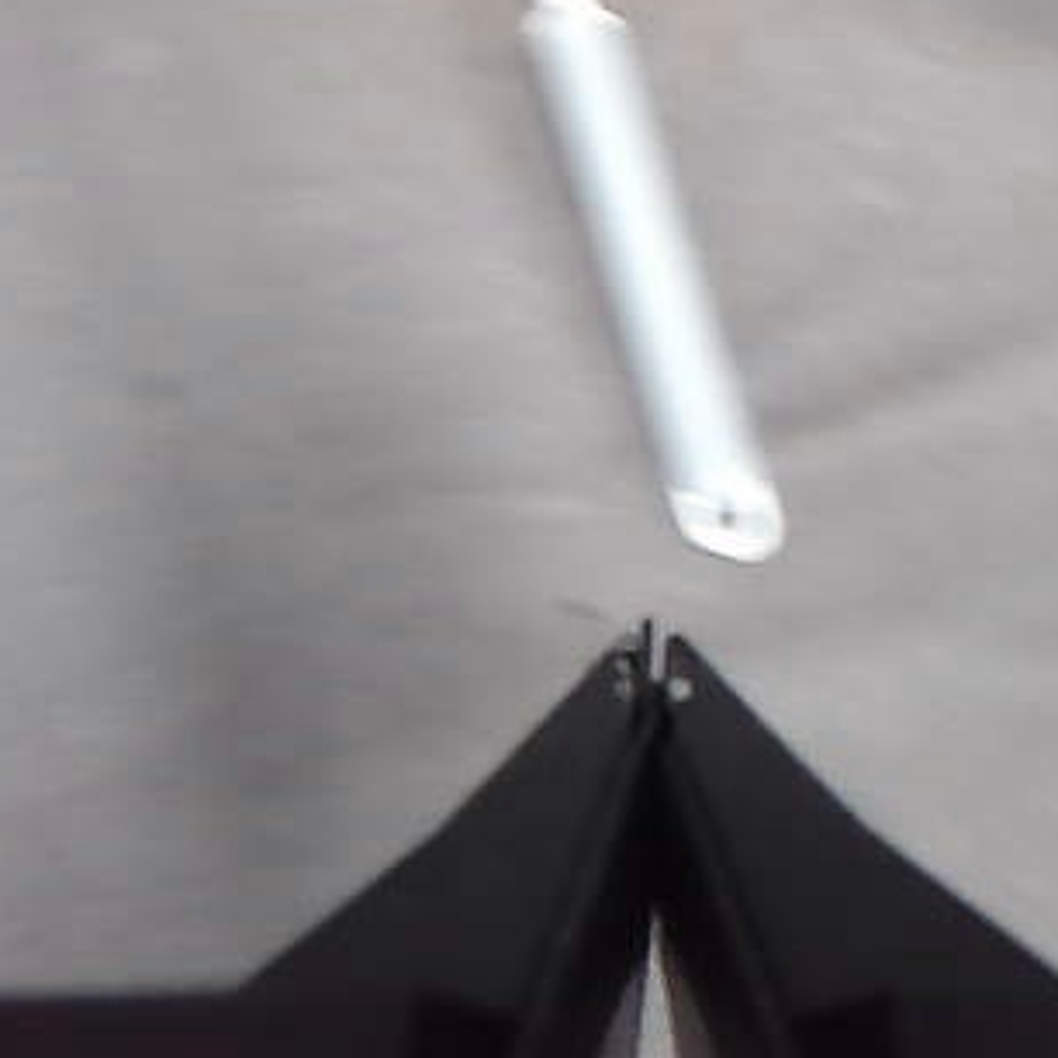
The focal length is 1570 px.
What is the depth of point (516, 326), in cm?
41.9
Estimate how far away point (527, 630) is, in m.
0.376
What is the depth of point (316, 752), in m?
0.357
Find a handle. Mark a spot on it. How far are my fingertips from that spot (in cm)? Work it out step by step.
Where the fingertips would meet: at (650, 689), depth ≈ 13.3 cm
Handle: at (720, 492), depth ≈ 38.9 cm
Ahead = object depth - fingertip depth = 38.9 - 13.3 = 25.6 cm
Right of the fingertips ≈ 1.7 cm
Down from the fingertips ≈ 0.3 cm
Distance = sqrt(ahead^2 + right^2 + down^2) = sqrt(25.6^2 + 1.7^2 + 0.3^2) = 25.7 cm
